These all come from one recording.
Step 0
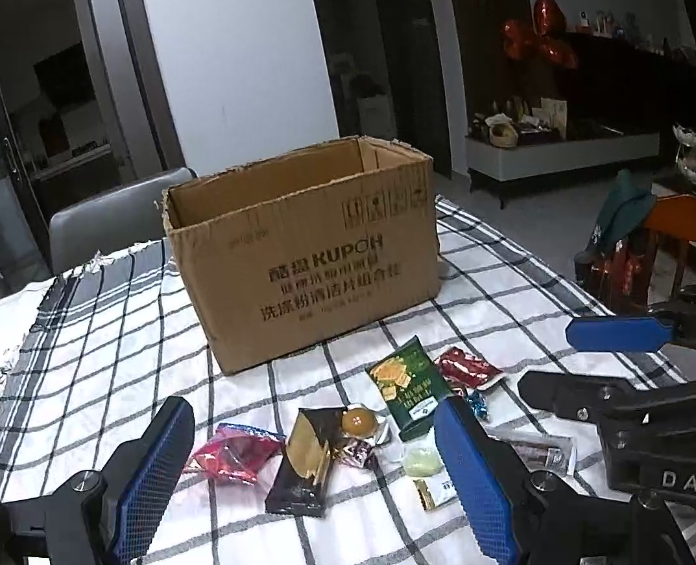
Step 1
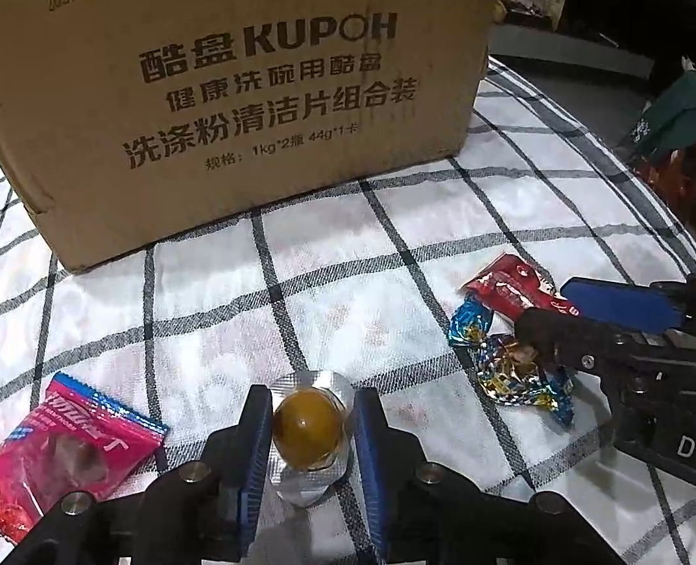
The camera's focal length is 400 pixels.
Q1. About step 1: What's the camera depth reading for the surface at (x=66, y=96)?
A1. 10.3 cm.

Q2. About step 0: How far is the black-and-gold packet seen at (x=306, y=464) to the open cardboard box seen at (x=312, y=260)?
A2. 16.4 cm.

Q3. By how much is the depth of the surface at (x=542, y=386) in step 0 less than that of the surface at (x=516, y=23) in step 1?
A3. 159.0 cm.

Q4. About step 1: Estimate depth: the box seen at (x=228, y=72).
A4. 13.0 cm.

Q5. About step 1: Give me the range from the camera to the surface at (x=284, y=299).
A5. 16.5 cm.

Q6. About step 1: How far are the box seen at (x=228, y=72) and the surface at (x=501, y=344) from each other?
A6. 14.5 cm.

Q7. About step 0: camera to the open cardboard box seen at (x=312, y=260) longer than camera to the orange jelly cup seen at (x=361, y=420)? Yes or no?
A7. Yes.

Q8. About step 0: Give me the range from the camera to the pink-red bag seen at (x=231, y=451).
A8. 25.0 cm.

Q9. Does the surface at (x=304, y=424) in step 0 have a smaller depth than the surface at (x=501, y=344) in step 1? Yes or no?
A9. No.

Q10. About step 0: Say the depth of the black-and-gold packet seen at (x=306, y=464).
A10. 25.1 cm.

